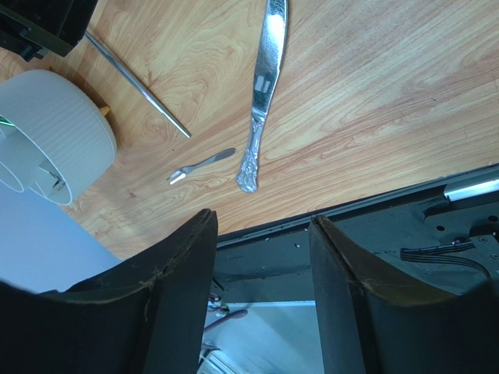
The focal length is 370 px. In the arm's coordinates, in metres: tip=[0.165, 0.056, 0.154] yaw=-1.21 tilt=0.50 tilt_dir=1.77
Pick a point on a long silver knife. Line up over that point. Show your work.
Long silver knife: pixel (262, 86)
Where the gripper would land: (366, 54)
Error right in the picture ≈ -0.076 m
Error up in the picture ≈ -0.045 m
Picture right, in the arm's axes = (cos(yaw), sin(yaw)) = (cos(-1.21), sin(-1.21)) = (0.353, -0.936)
Picture up, in the arm's axes = (-sin(yaw), cos(yaw)) = (0.936, 0.353)
Move = error right × picture right + error up × picture up = -0.076 × (0.353, -0.936) + (-0.045) × (0.936, 0.353) = (-0.069, 0.055) m
Target = tip + move = (0.165, 0.056) + (-0.069, 0.055) = (0.096, 0.111) m
Distance to move = √((-0.069)² + 0.055²) = 0.088 m
Lined up already (within 0.02 m)? 0.088 ≥ 0.02, so no
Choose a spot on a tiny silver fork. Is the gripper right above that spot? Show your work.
Tiny silver fork: pixel (201, 165)
Where the gripper would land: (366, 54)
Error right in the picture ≈ -0.159 m
Error up in the picture ≈ -0.177 m
Picture right, in the arm's axes = (cos(yaw), sin(yaw)) = (cos(-1.21), sin(-1.21)) = (0.353, -0.936)
Picture up, in the arm's axes = (-sin(yaw), cos(yaw)) = (0.936, 0.353)
Move = error right × picture right + error up × picture up = -0.159 × (0.353, -0.936) + (-0.177) × (0.936, 0.353) = (-0.222, 0.086) m
Target = tip + move = (0.165, 0.056) + (-0.222, 0.086) = (-0.057, 0.142) m
Distance to move = √((-0.222)² + 0.086²) = 0.238 m
Lined up (within 0.02 m)? 0.238 ≥ 0.02, so no
